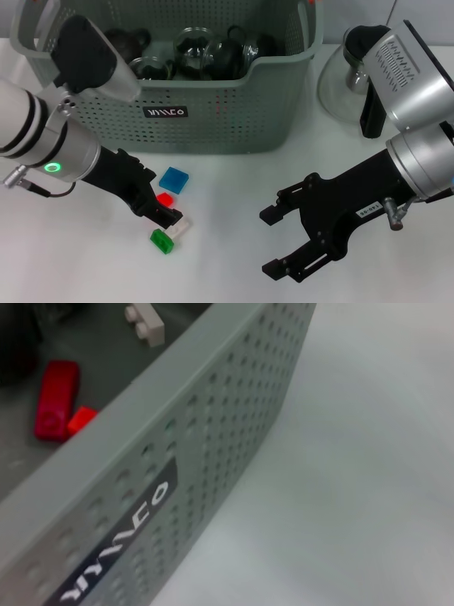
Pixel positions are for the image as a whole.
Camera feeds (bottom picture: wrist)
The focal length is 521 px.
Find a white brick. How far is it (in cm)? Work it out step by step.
Position in the image: (145, 320)
Edge pixels: (135, 327), (156, 312)
Span in the image = sqrt((156 - 135)^2 + (327 - 312)^2) = 26 px
Real span: about 1.6 cm
Depth = focal length * real span / span in the image = 521 * 1.6 / 26 = 32.1 cm
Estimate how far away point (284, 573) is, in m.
0.263
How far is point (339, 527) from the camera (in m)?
0.278
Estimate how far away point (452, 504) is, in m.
0.294
